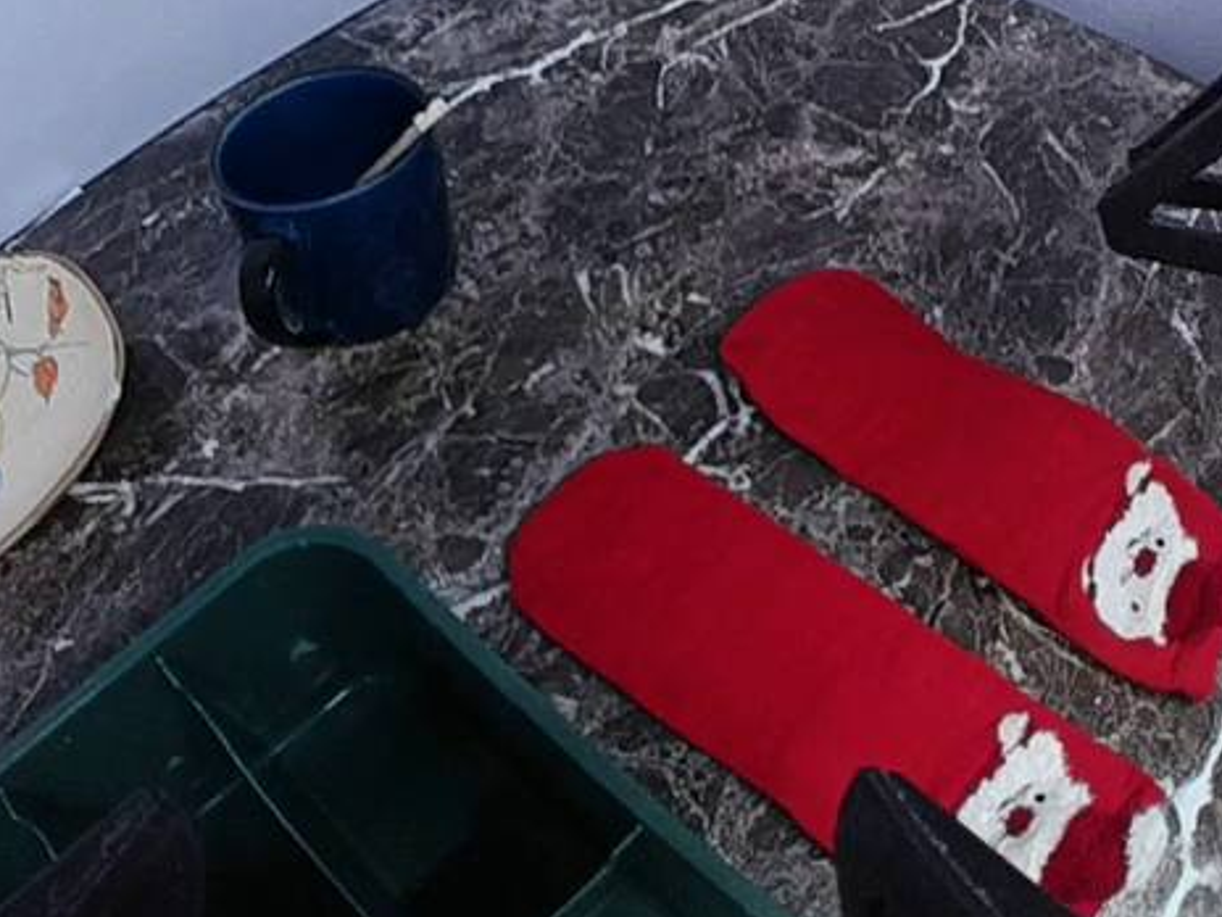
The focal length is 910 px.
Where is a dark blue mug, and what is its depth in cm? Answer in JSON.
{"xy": [348, 262], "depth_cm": 33.5}
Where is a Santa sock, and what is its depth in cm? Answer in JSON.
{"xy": [728, 625], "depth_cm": 27.6}
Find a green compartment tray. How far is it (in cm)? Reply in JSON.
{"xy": [406, 823], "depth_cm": 25.2}
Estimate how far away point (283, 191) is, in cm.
36.8
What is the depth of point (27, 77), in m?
0.457
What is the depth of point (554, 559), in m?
0.300
